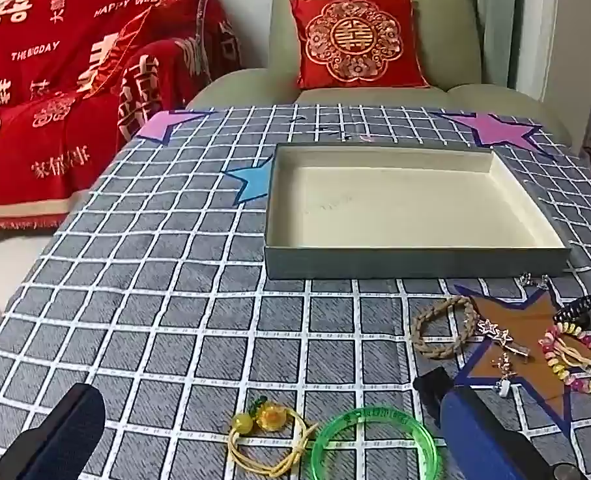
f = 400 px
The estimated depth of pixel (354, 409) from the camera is 24.4 cm.
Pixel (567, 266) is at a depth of 34.9 cm.
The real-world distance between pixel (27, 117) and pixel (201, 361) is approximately 134.4 cm.
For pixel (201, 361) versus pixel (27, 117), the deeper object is pixel (27, 117).
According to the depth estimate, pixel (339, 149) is 49.1 cm from the camera.
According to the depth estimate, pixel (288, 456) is 21.1 cm from the camera.
